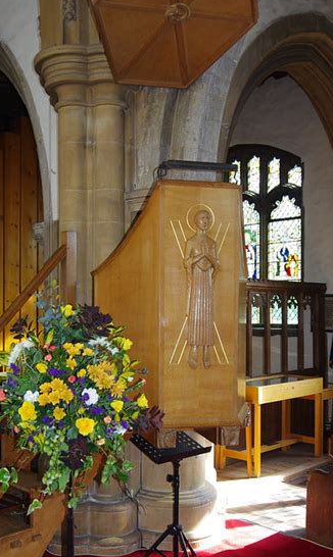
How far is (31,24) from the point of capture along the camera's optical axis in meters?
4.63

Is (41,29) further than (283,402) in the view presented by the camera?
No

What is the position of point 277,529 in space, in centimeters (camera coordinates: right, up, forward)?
(73, -165, 428)

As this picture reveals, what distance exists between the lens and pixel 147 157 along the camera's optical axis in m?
4.18

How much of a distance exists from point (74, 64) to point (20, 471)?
248cm

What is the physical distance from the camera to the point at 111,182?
4159mm

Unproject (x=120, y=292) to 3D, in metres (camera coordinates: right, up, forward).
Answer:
(-0.23, -0.07, 3.22)

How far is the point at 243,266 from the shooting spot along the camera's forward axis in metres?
2.94

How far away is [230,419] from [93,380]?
73cm

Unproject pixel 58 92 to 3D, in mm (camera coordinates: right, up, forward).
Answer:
(-678, 1170, 4203)

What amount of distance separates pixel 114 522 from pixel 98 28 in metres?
2.81

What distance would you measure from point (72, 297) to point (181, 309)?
119 cm

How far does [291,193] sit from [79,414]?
6.91 m

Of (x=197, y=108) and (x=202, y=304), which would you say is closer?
(x=202, y=304)

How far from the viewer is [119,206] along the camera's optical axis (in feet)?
13.7

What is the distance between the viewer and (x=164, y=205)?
279 centimetres

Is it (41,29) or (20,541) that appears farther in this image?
(41,29)

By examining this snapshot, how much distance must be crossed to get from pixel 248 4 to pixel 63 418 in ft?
7.55

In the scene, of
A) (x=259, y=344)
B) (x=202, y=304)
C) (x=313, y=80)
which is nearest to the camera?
(x=202, y=304)

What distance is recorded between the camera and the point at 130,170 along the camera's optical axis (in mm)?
4244

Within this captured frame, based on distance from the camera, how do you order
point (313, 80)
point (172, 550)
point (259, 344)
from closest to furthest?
1. point (172, 550)
2. point (313, 80)
3. point (259, 344)

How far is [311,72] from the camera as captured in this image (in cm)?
674

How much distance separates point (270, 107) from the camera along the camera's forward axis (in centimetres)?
886
